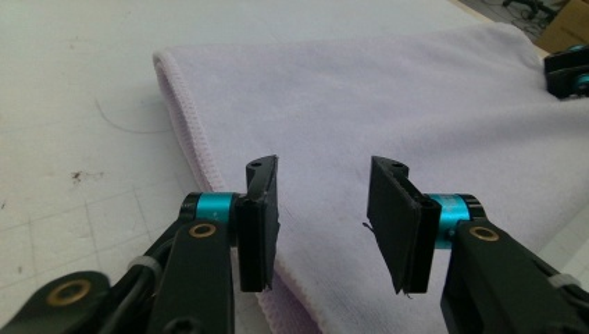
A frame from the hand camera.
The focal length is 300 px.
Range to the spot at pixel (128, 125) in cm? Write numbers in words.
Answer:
sixteen centimetres
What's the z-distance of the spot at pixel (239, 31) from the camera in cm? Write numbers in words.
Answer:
twenty-six centimetres
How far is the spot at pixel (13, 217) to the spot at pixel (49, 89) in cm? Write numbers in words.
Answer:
eight centimetres
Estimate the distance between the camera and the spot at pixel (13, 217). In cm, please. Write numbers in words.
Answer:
twelve centimetres
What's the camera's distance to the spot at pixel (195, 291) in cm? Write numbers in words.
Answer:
five centimetres
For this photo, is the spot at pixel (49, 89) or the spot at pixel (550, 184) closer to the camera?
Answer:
the spot at pixel (49, 89)
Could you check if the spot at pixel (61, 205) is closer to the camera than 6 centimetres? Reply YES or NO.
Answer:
NO
